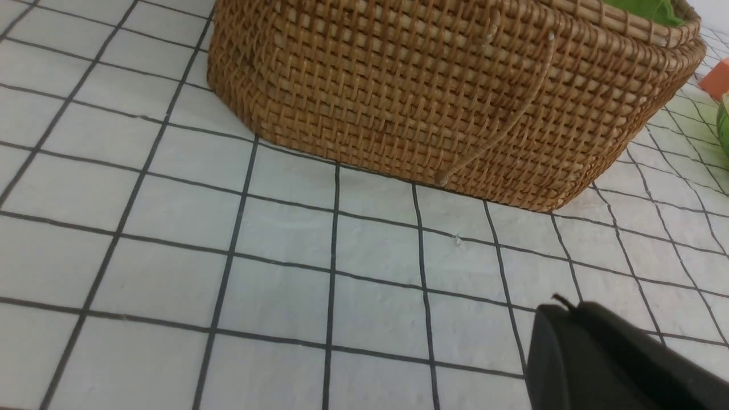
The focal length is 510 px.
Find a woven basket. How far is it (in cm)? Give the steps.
Pixel: (433, 97)
Edge pixels: (228, 106), (662, 106)
Span in pixels = 662 - 228 = 434 px
Physical span ~ 24.1 cm
Distance = focal length * physical span / span in pixels = 510 * 24.1 / 434 = 28.3 cm
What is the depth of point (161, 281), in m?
0.22
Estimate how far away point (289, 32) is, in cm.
24.5
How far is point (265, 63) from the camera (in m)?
0.26
